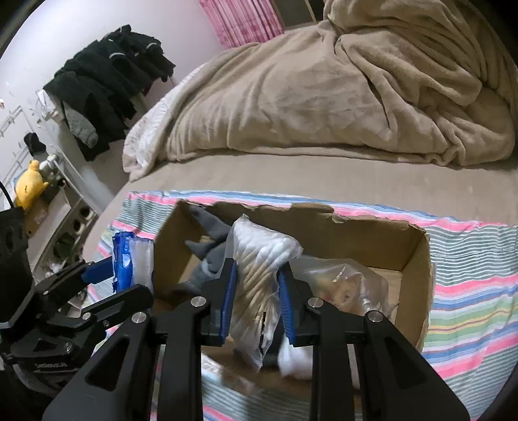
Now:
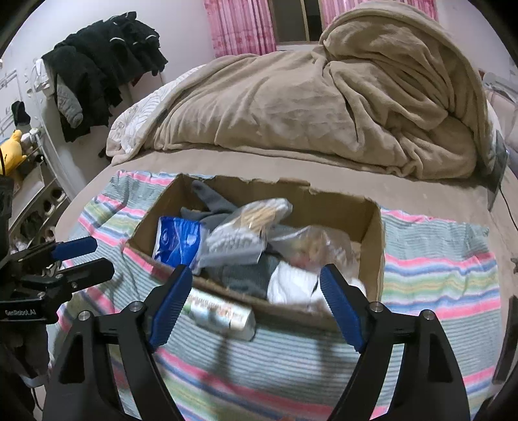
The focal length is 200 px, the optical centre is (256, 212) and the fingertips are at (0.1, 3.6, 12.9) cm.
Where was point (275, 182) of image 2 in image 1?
[287, 208]
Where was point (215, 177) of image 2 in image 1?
[216, 204]
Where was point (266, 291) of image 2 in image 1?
[277, 357]
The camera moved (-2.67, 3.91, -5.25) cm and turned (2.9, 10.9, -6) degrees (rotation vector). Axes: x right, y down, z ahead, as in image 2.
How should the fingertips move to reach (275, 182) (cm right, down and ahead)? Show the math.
In image 1: (287, 208)
Lens distortion: small
With the camera's turn undone = (287, 208) rotated by (-2.9, -10.9, 6) degrees = (248, 219)
Disparity in y = 219 - 182 = 37 px
Pixels from centre = 219 - 212 = 7 px
Depth = (focal length × move down - pixels from centre × move ahead) / disparity = (200 × 3.91 - 7 × (-5.25)) / 37 = (782 - (-36.75)) / 37 = 818.75 / 37 = 22.1 cm
Right of the camera = (x - centre x) × depth / focal length = (275 - 256) × 22.1 / 200 = 2.1 cm
Down from the camera = (y - centre y) × depth / focal length = (182 - 212) × 22.1 / 200 = -3.3 cm
Offset = (right, down, depth) - fingertips = (2.1, -3.3, 22.1) - (0.1, 3.6, 12.9) = (2.0, -6.9, 9.2) cm
Would closing now pinch that exact spot? no
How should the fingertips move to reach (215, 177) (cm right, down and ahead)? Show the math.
In image 1: (216, 204)
Lens distortion: small
With the camera's turn undone = (216, 204) rotated by (-2.9, -10.9, 6) degrees = (175, 208)
Disparity in x = 175 - 215 = -40 px
Pixels from centre = 175 - 256 = -81 px
Depth = (focal length × move right - pixels from centre × move ahead) / disparity = (200 × (-2.67) - (-81) × (-5.25)) / (-40) = (-534 - 425.25) / (-40) = -959.25 / (-40) = 24.0 cm
Right of the camera = (x - centre x) × depth / focal length = (215 - 256) × 24.0 / 200 = -4.9 cm
Down from the camera = (y - centre y) × depth / focal length = (177 - 212) × 24.0 / 200 = -4.2 cm
Offset = (right, down, depth) - fingertips = (-4.9, -4.2, 24.0) - (0.1, 3.6, 12.9) = (-5.0, -7.8, 11.1) cm
Would closing now pinch that exact spot? no
